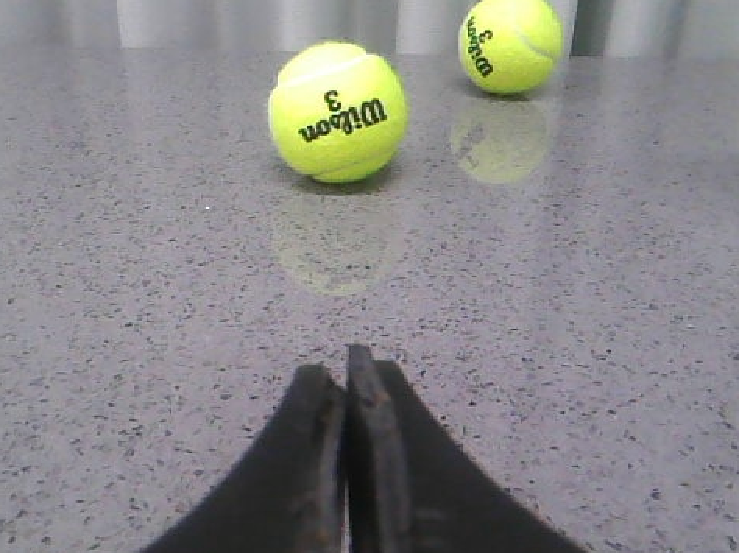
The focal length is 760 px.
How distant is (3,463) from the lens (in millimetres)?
208

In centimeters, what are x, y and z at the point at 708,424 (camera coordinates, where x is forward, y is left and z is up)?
(23.2, -9.9, -4.3)

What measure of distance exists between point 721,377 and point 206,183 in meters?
0.247

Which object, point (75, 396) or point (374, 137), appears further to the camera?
point (374, 137)

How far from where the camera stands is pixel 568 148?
43.6 centimetres

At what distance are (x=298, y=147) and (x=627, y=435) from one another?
0.199 metres

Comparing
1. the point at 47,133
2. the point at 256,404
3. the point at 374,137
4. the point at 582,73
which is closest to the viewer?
the point at 256,404

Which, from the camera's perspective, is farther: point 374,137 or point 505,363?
point 374,137

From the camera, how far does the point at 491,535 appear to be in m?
0.074

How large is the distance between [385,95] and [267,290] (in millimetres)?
119

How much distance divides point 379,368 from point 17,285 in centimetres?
21.7

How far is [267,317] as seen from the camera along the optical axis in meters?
0.275

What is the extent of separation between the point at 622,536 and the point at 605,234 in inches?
6.77

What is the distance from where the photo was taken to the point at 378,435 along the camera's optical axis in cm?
9.7

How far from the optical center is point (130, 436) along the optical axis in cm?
21.8

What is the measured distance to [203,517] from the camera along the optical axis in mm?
77

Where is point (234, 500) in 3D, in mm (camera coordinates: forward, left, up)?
(80, 14, -23)

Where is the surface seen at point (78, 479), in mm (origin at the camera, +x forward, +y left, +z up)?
(204, 77, -54)

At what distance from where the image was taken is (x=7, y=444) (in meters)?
0.214

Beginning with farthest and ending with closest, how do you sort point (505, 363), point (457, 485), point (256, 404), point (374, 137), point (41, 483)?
1. point (374, 137)
2. point (505, 363)
3. point (256, 404)
4. point (41, 483)
5. point (457, 485)

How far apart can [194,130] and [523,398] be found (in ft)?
0.950

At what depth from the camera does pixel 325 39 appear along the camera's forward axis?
645 millimetres

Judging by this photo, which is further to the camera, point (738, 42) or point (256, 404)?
point (738, 42)
